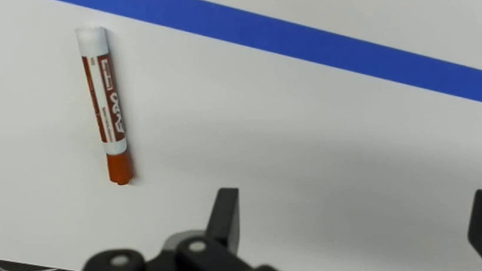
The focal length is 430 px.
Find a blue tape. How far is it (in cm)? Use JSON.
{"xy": [268, 29], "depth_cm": 31.7}
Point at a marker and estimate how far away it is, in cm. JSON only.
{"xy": [105, 105], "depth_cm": 32.5}
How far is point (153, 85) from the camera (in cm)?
33.3
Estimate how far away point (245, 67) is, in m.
0.329
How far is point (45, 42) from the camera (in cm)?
31.5
